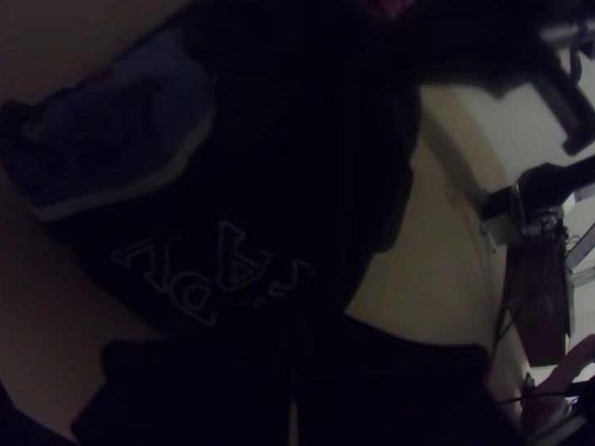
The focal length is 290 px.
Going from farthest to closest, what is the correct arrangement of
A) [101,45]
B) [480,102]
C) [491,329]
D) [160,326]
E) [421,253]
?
1. [480,102]
2. [491,329]
3. [421,253]
4. [101,45]
5. [160,326]

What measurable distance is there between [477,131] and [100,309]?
2.150 ft

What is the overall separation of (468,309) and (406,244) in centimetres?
13.9

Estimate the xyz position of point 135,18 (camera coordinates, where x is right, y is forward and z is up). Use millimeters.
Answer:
(-142, 172, 182)

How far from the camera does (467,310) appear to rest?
0.934ft

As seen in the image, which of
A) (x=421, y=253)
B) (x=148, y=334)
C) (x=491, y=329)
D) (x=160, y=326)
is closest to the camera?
(x=160, y=326)

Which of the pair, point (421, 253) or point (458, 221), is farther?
point (458, 221)

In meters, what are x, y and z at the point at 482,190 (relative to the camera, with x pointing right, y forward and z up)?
(0.309, 0.404, 0.056)

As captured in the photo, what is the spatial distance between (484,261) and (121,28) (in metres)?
0.499

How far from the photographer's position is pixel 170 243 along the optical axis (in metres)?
0.111

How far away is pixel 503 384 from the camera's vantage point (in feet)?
1.019

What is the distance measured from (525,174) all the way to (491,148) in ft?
0.792

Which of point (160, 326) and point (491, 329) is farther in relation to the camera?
point (491, 329)

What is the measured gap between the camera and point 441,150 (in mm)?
356

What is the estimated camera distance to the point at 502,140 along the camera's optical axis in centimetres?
53.5

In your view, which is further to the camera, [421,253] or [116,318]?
[421,253]

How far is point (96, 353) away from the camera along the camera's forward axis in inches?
4.32

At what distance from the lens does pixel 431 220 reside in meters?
0.288

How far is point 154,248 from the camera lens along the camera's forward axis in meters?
0.107

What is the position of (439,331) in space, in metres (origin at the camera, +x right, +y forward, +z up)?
(0.143, 0.247, -0.108)

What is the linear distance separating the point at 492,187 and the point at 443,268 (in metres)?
0.293

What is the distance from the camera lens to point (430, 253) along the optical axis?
270 millimetres

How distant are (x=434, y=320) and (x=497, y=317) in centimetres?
18.7
